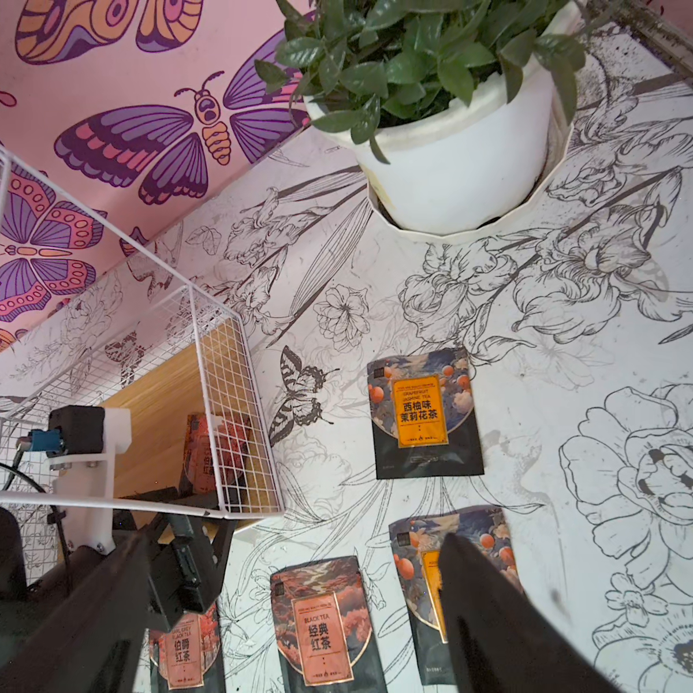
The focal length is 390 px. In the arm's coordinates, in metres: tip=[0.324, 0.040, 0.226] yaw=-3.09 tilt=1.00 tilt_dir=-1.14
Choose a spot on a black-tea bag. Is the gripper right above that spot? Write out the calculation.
Black-tea bag: pixel (420, 388)
Spot straight below the gripper: (451, 544)
Gap right in the picture ≈ -0.007 m
Gap up in the picture ≈ 0.102 m
Picture right, in the arm's axes = (cos(yaw), sin(yaw)) = (cos(-3.09), sin(-3.09)) = (-0.999, -0.052)
Picture up, in the arm's axes = (-sin(yaw), cos(yaw)) = (0.052, -0.999)
Move = gap right × picture right + gap up × picture up = -0.007 × (-0.999, -0.052) + 0.102 × (0.052, -0.999) = (0.012, -0.102) m
Target = tip + move = (0.324, 0.040) + (0.012, -0.102) = (0.336, -0.062) m
Length of the move = √(0.012² + (-0.102)²) = 0.103 m
Lined up (within 0.02 m)? 0.103 ≥ 0.02, so no
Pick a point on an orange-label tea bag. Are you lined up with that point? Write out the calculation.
Orange-label tea bag: pixel (323, 651)
Spot straight below the gripper: (451, 544)
Gap right in the picture ≈ -0.100 m
Gap up in the picture ≈ -0.067 m
Picture right, in the arm's axes = (cos(yaw), sin(yaw)) = (cos(-3.09), sin(-3.09)) = (-0.999, -0.052)
Picture up, in the arm's axes = (-sin(yaw), cos(yaw)) = (0.052, -0.999)
Move = gap right × picture right + gap up × picture up = -0.100 × (-0.999, -0.052) + (-0.067) × (0.052, -0.999) = (0.096, 0.072) m
Target = tip + move = (0.324, 0.040) + (0.096, 0.072) = (0.420, 0.112) m
Length of the move = √(0.096² + 0.072²) = 0.120 m
Lined up (within 0.02 m)? 0.120 ≥ 0.02, so no
